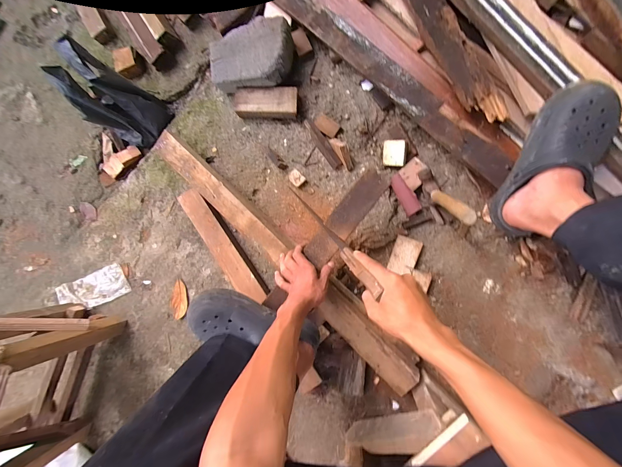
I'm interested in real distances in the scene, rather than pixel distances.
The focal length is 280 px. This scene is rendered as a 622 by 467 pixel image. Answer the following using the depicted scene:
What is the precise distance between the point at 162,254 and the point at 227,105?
441 mm

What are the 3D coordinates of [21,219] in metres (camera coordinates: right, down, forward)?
(-0.888, -0.043, 0.862)

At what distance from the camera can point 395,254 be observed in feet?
2.164

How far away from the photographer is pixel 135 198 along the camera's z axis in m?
0.792

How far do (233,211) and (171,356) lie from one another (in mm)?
442

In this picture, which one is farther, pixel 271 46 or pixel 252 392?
pixel 271 46

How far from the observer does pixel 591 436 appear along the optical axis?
31.3 centimetres

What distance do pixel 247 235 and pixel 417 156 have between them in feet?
1.467

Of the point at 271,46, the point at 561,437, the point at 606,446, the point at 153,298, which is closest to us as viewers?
the point at 561,437

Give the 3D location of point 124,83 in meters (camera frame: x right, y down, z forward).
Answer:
(-0.464, -0.373, 0.699)

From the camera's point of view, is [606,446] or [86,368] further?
[86,368]

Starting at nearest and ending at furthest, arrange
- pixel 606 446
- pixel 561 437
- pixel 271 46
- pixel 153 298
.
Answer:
pixel 561 437, pixel 606 446, pixel 271 46, pixel 153 298

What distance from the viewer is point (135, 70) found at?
79.5 cm

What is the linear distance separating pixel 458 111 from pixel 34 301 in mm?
1262

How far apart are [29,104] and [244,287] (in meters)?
0.904

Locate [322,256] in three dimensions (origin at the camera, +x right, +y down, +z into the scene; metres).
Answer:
(0.023, 0.048, 0.569)

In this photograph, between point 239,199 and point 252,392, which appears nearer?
point 252,392

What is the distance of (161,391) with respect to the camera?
37.0 cm

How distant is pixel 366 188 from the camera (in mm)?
531

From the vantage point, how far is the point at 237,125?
2.460 feet

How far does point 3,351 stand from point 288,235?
0.584 metres

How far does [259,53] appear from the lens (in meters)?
0.650

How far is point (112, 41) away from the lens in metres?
0.827
